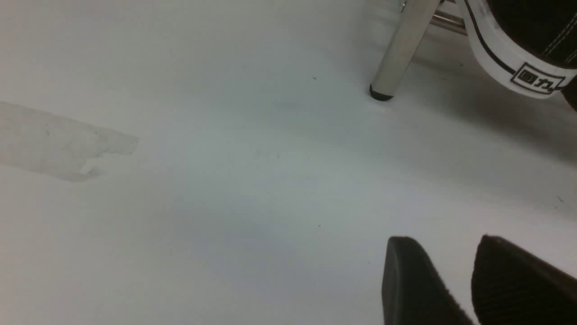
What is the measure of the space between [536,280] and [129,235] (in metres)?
0.20

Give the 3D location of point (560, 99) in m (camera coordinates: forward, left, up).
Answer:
(0.458, -0.303, 0.076)

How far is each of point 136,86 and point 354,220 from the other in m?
0.19

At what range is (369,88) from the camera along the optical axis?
38.2 cm

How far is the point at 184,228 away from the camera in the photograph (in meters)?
0.24

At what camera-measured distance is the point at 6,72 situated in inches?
11.31

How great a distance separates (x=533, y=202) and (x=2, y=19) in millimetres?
448

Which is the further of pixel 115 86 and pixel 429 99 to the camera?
pixel 429 99

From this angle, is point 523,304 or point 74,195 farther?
point 74,195

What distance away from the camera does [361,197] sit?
11.26 inches

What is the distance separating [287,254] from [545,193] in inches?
9.24

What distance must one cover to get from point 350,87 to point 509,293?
0.963ft

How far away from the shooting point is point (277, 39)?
404 millimetres

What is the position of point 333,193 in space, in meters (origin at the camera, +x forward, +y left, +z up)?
(0.283, -0.030, -0.018)

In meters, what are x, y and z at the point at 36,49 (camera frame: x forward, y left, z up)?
(0.310, 0.193, 0.089)

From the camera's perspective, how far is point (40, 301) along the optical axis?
0.634ft

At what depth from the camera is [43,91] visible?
28.3 cm

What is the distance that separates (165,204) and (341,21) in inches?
12.36

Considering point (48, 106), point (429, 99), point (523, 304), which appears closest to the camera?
point (523, 304)

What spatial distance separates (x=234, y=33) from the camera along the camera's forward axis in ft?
1.28

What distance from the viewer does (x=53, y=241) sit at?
21.4cm

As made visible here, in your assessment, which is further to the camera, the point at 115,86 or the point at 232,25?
the point at 232,25

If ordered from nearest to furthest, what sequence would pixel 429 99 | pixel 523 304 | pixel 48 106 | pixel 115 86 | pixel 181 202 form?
pixel 523 304
pixel 181 202
pixel 48 106
pixel 115 86
pixel 429 99
